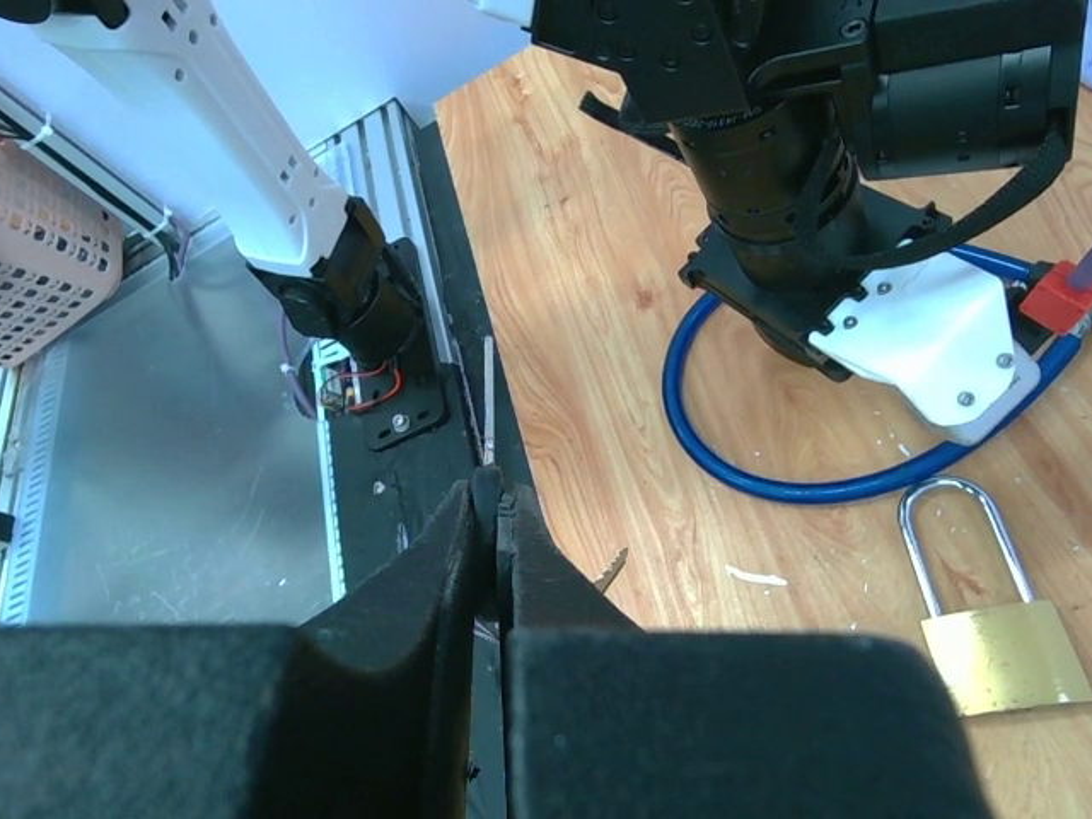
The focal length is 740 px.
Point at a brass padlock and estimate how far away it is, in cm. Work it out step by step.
Pixel: (1002, 652)
Opposite edges: (925, 482), (1027, 707)
Size in pixels = √((1027 − 925)² + (707 − 482)²) = 247 px
Physical size ≈ 11.4 cm
Distance from the camera = focal length × physical size / size in pixels = 740 × 11.4 / 247 = 34.2 cm
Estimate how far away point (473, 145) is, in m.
0.682
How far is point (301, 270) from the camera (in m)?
0.465
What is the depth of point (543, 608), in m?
0.084
